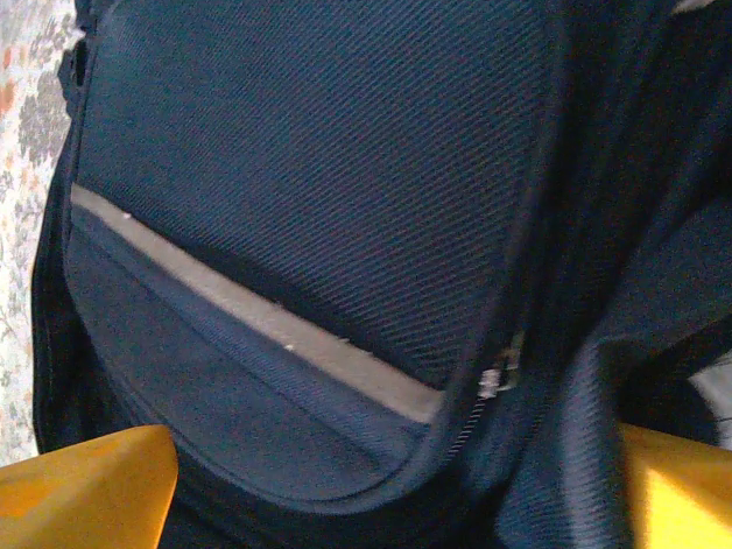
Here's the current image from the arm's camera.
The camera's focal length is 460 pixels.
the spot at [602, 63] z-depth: 10.5 cm
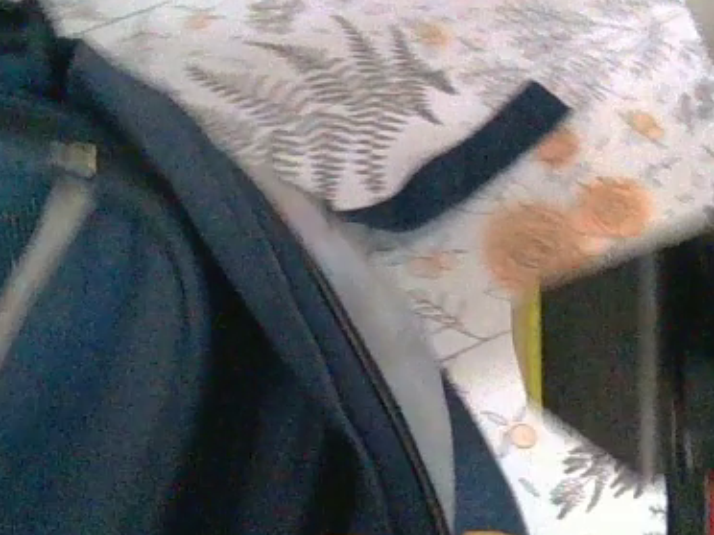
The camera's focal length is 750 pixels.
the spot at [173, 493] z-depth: 19.7 cm
